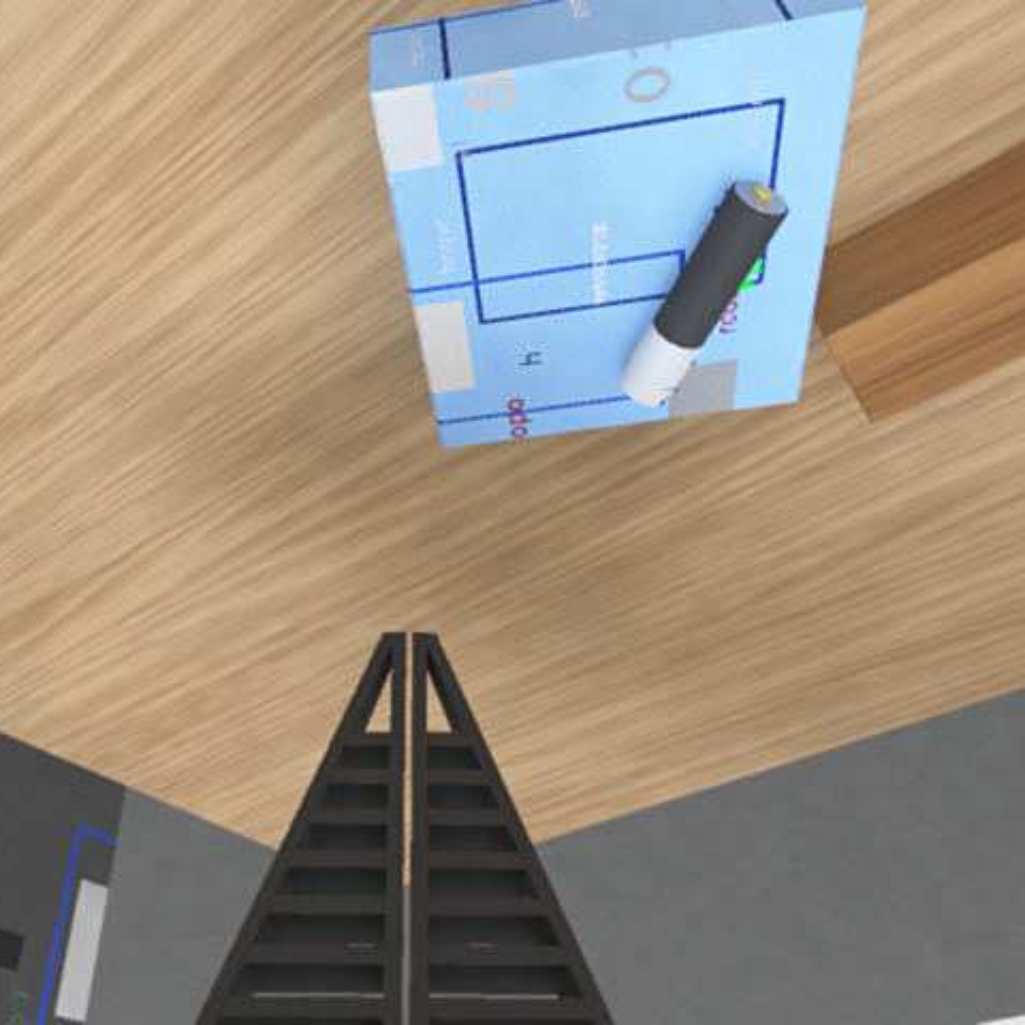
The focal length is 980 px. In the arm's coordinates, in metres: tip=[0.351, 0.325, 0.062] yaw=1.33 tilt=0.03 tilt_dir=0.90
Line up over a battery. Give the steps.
Battery: at (703, 291)
Spot straight below the gripper: (400, 272)
Gap right in the image ≈ 0.053 m
Gap up in the image ≈ 0.020 m
Image right, in the arm's axes = (cos(yaw), sin(yaw)) = (cos(1.33), sin(1.33)) = (0.238, 0.971)
Image up, in the arm's axes = (-sin(yaw), cos(yaw)) = (-0.971, 0.238)
Move = gap right × image right + gap up × image up = 0.053 × (0.238, 0.971) + 0.020 × (-0.971, 0.238) = (-0.007, 0.056) m
New position = tip + move = (0.351, 0.325) + (-0.007, 0.056) = (0.344, 0.381) m
Length of the move = √((-0.007)² + 0.056²) = 0.056 m
Lined up already (within 0.02 m)? 0.056 ≥ 0.02, so no
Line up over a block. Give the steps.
Block: at (1017, 255)
Spot straight below the gripper: (400, 272)
Gap right in the image ≈ 0.112 m
Gap up in the image ≈ 0.020 m
Image right, in the arm's axes = (cos(yaw), sin(yaw)) = (cos(1.33), sin(1.33)) = (0.238, 0.971)
Image up, in the arm's axes = (-sin(yaw), cos(yaw)) = (-0.971, 0.238)
Move = gap right × image right + gap up × image up = 0.112 × (0.238, 0.971) + 0.020 × (-0.971, 0.238) = (0.007, 0.114) m
New position = tip + move = (0.351, 0.325) + (0.007, 0.114) = (0.358, 0.439) m
Length of the move = √(0.007² + 0.114²) = 0.114 m
Lined up already (within 0.02 m)? 0.114 ≥ 0.02, so no
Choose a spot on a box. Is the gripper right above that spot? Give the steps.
Box: at (605, 195)
Spot straight below the gripper: (400, 272)
Gap right in the image ≈ 0.035 m
Gap up in the image ≈ 0.033 m
Image right, in the arm's axes = (cos(yaw), sin(yaw)) = (cos(1.33), sin(1.33)) = (0.238, 0.971)
Image up, in the arm's axes = (-sin(yaw), cos(yaw)) = (-0.971, 0.238)
Move = gap right × image right + gap up × image up = 0.035 × (0.238, 0.971) + 0.033 × (-0.971, 0.238) = (-0.024, 0.042) m
New position = tip + move = (0.351, 0.325) + (-0.024, 0.042) = (0.327, 0.367) m
Length of the move = √((-0.024)² + 0.042²) = 0.048 m
Lined up (within 0.02 m)? 0.048 ≥ 0.02, so no
